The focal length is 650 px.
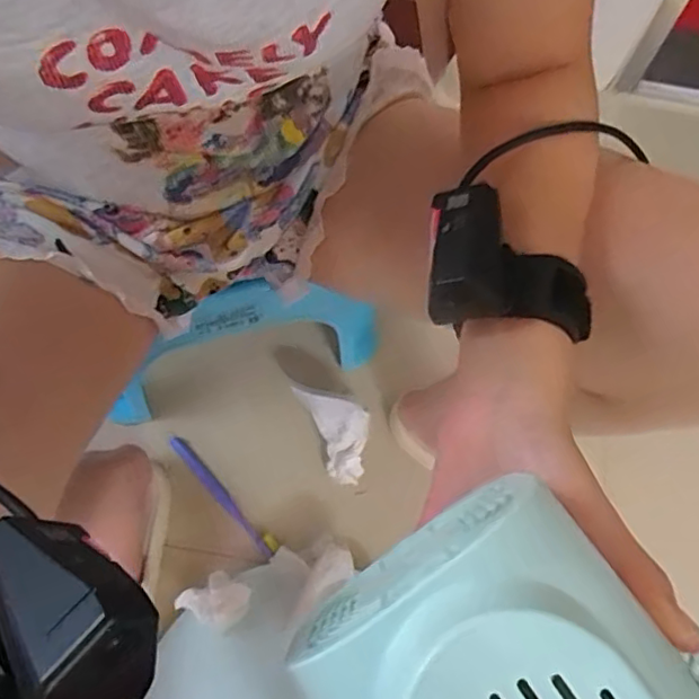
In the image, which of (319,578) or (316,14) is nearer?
(316,14)

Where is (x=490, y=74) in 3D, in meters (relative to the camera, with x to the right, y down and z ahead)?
(0.081, -0.158, 0.372)

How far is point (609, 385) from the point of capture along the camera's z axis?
367mm

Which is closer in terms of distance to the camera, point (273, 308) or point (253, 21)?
point (253, 21)

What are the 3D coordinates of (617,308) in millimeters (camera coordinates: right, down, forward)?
(145, -22, 350)

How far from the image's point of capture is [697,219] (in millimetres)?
344

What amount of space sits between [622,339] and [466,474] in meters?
0.129

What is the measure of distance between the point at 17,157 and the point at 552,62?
33.2cm

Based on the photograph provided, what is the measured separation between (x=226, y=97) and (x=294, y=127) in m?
0.099

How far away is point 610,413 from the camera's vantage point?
374 millimetres

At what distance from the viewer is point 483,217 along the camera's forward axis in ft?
0.997

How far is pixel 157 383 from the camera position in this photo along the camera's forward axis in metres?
0.770

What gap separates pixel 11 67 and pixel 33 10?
1.06 inches

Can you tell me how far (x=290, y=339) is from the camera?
818 mm

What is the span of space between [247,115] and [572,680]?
1.105ft

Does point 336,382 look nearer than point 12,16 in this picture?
No

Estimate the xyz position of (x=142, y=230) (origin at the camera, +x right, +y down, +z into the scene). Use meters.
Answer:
(-0.144, -0.083, 0.449)

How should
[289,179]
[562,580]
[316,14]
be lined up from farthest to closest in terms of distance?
[289,179], [316,14], [562,580]

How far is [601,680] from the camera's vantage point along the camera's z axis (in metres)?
0.155

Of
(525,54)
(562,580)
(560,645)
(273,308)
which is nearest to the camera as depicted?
(560,645)

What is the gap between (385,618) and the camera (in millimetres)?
178

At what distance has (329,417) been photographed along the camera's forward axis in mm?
736

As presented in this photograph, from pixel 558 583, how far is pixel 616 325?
0.208 meters
